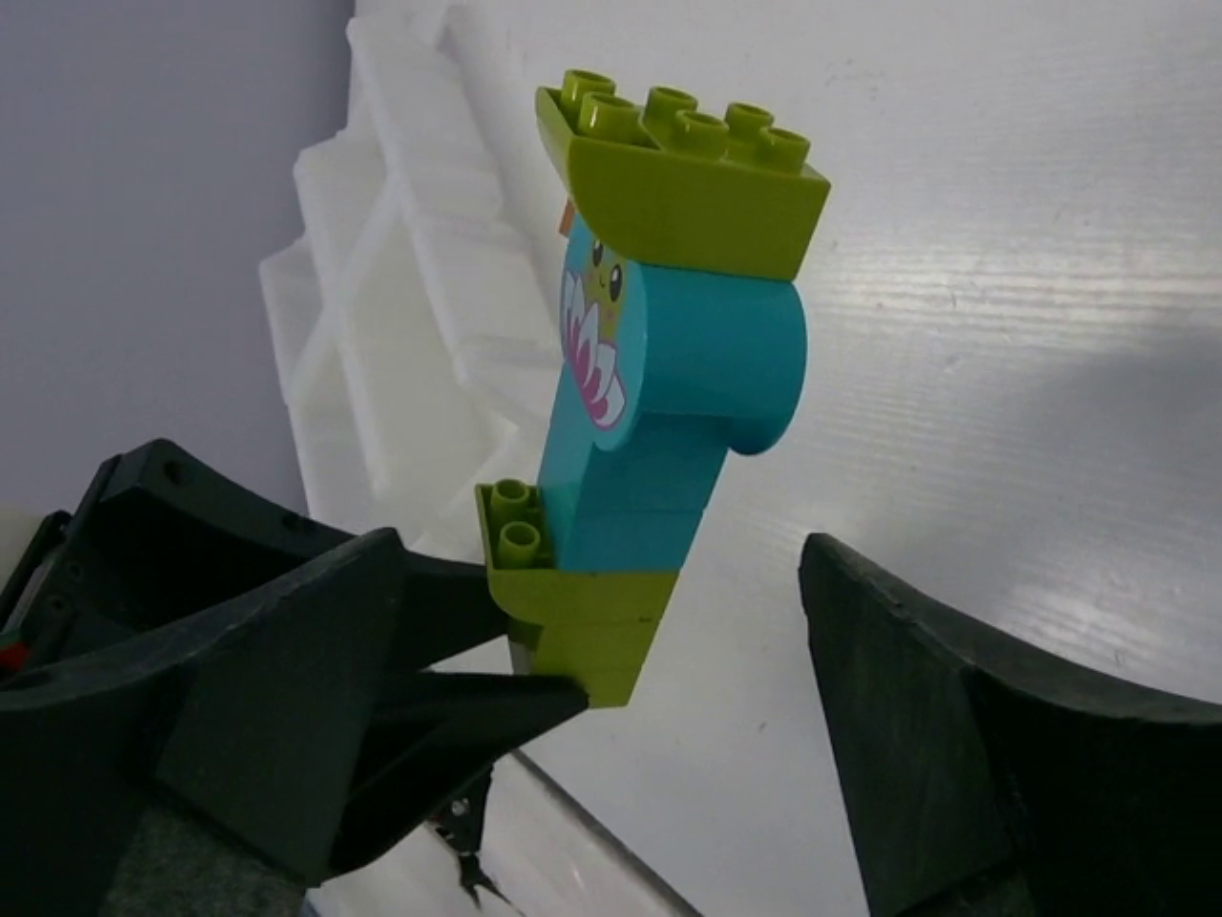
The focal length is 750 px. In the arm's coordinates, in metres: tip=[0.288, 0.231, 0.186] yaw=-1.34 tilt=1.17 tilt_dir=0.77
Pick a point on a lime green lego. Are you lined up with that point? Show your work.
Lime green lego: pixel (579, 625)
Spot straight below the gripper: (681, 541)
Offset right in the image ~ -0.031 m
Offset up in the image ~ -0.022 m
Image right, in the arm's axes = (cos(yaw), sin(yaw)) = (cos(-1.34), sin(-1.34)) = (0.229, -0.973)
Image up, in the arm's axes = (-sin(yaw), cos(yaw)) = (0.973, 0.229)
Move = offset right * image right + offset up * image up = -0.031 * (0.229, -0.973) + (-0.022) * (0.973, 0.229) = (-0.029, 0.025) m
Target = tip + move = (0.288, 0.231) + (-0.029, 0.025) = (0.259, 0.256) m
Distance to move = sqrt((-0.029)**2 + 0.025**2) = 0.038 m
Lined up (within 0.02 m)? 0.038 >= 0.02, so no
